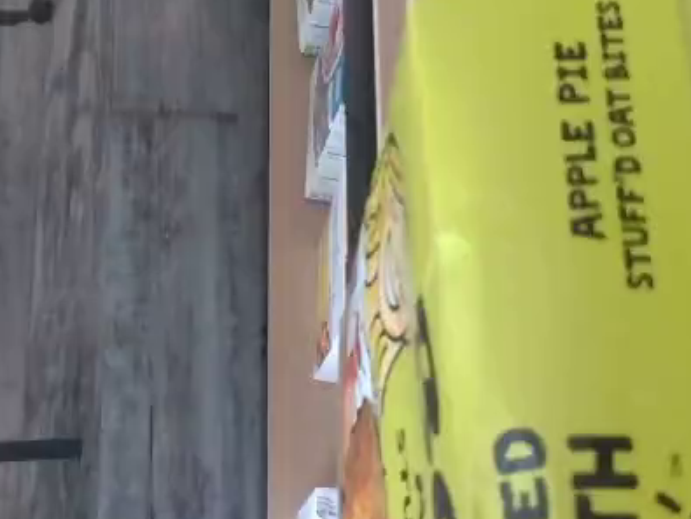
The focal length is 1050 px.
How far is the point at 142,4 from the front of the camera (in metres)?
1.16

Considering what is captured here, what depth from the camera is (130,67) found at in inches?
44.43

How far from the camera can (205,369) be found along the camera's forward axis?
1031 mm

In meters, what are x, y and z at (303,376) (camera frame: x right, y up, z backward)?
(-0.039, -0.108, -0.966)

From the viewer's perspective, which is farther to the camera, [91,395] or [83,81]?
[83,81]

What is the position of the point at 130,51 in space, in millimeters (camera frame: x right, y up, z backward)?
(-232, 224, -1135)

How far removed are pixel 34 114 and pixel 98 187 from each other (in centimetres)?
10.7

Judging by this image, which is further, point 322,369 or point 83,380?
point 83,380

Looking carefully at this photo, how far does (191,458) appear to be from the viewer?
1.00m

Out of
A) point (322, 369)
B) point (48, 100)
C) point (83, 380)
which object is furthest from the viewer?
point (48, 100)

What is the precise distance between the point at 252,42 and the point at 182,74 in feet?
0.28

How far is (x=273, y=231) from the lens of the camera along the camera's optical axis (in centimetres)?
101.0

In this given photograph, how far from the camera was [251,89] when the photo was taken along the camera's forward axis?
1.14 m

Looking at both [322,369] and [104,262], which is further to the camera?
[104,262]

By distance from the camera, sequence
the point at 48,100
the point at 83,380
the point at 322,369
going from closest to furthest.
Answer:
1. the point at 322,369
2. the point at 83,380
3. the point at 48,100

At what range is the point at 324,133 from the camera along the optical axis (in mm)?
915

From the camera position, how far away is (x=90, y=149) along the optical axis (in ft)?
3.58

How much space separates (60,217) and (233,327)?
0.21 m

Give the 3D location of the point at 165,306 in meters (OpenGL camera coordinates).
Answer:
(-0.180, -0.047, -1.047)

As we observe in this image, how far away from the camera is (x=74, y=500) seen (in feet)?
3.19

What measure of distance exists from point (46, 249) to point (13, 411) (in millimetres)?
166

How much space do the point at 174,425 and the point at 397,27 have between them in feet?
2.40

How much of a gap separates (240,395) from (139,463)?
0.12 m
